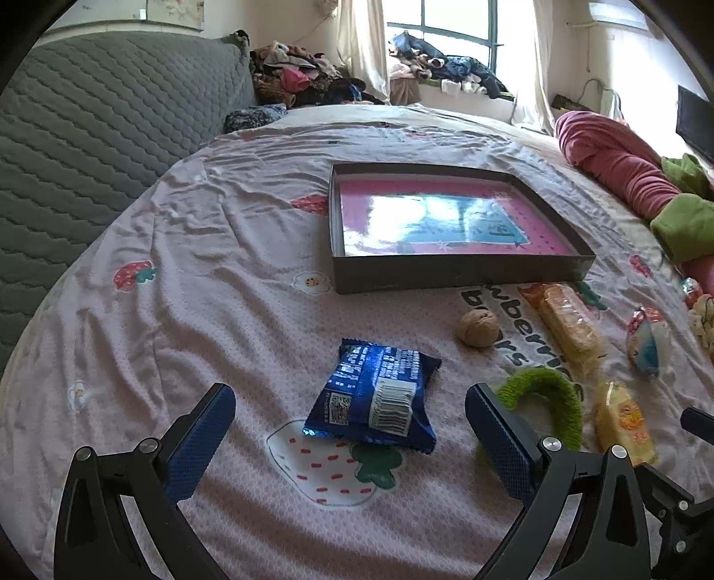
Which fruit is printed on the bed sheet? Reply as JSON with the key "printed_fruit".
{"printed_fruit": "strawberry"}
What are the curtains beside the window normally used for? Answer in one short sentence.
They are used to block light and give privacy.
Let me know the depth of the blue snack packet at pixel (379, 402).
~13.6 centimetres.
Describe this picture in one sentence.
A robot's black gripper fingers reach over a bed with a pink strawberry-print sheet, on which lie a blue packet, other wrapped items, a walnut-like object, a fuzzy green loop and a shallow dark-edged box, with piles of clothes near a window behind.
